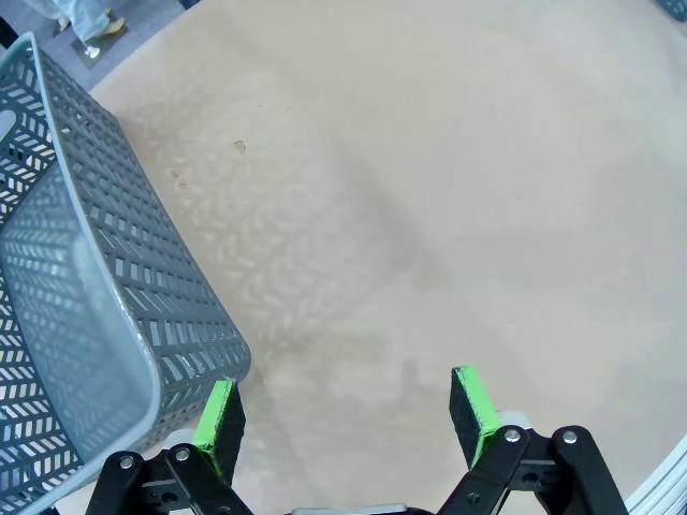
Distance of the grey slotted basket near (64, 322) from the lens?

27.4 centimeters.

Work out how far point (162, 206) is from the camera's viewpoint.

27.8 centimeters.

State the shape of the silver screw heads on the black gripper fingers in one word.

round

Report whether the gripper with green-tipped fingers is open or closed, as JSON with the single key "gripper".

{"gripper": "open"}

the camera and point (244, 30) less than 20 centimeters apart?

No.

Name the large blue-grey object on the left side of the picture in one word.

basket

